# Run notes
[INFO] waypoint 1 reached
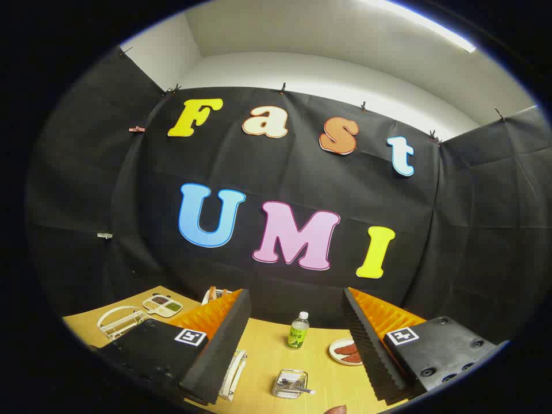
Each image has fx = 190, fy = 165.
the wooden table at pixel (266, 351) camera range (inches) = 18
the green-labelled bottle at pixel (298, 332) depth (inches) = 19
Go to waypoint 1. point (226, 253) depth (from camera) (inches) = 31
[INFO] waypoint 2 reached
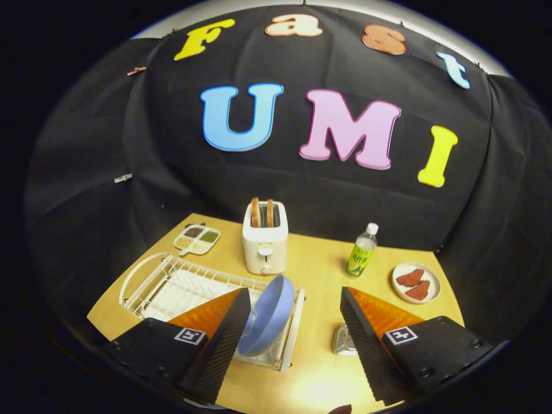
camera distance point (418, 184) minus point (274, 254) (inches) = 5
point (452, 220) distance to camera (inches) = 26
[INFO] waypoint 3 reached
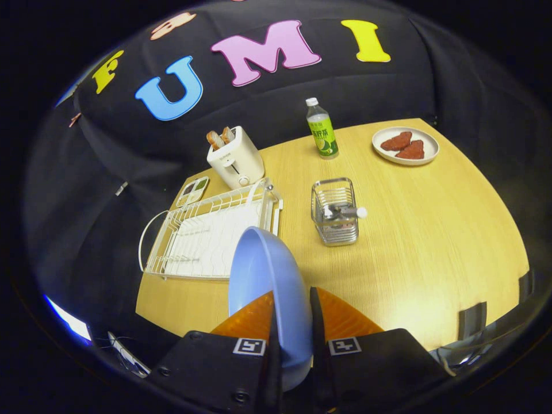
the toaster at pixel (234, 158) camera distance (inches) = 20
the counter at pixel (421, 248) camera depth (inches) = 10
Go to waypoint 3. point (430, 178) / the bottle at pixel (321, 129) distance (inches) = 12
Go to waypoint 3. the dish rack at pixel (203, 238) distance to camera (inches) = 19
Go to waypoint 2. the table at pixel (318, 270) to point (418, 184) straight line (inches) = 22
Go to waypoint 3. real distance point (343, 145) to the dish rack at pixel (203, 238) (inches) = 21
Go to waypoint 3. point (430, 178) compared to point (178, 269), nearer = point (430, 178)
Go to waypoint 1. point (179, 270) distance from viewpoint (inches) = 32
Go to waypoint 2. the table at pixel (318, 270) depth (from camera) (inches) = 21
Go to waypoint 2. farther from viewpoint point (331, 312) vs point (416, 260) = point (416, 260)
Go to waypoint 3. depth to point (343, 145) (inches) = 21
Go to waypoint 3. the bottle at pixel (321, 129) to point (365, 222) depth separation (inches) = 4
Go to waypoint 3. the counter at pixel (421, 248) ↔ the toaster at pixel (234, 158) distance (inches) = 20
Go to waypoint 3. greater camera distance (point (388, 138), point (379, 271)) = point (388, 138)
